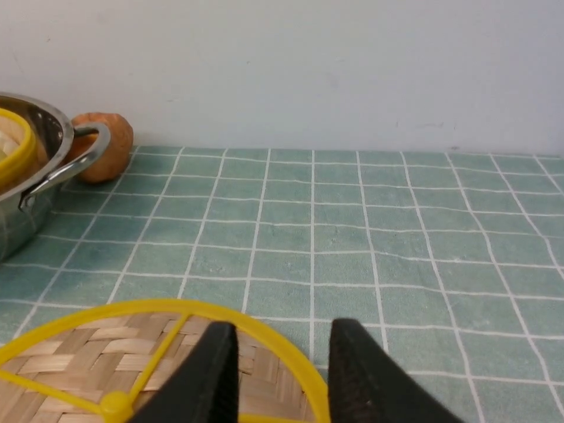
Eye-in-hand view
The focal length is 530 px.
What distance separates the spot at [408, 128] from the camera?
roughly 56.7 cm
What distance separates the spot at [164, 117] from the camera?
roughly 57.5 cm
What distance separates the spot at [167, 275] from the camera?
roughly 39.6 cm
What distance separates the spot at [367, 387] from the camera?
roughly 8.6 cm
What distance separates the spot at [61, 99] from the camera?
roughly 57.1 cm
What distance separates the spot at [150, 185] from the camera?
roughly 51.0 cm
